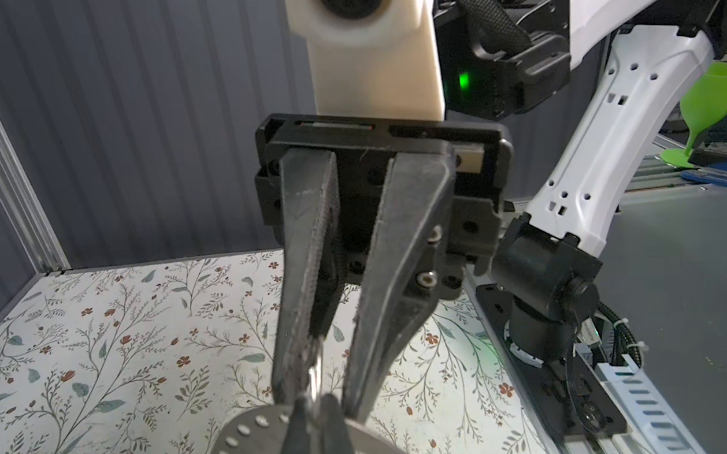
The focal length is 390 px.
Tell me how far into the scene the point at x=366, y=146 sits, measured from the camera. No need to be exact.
14 centimeters
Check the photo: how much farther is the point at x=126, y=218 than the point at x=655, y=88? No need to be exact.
32 centimeters
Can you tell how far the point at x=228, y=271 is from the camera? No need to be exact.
63 centimeters
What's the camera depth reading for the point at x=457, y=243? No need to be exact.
17 centimeters
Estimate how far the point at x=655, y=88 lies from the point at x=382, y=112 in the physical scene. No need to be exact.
32 centimeters
